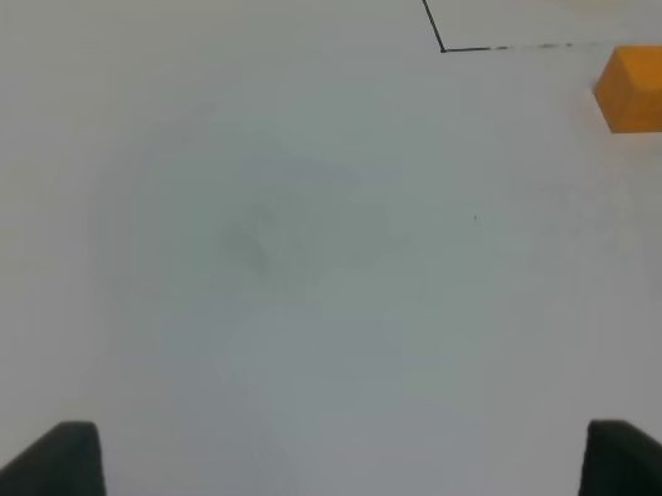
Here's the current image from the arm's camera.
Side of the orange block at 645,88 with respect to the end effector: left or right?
Right.
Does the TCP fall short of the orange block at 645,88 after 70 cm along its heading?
No.
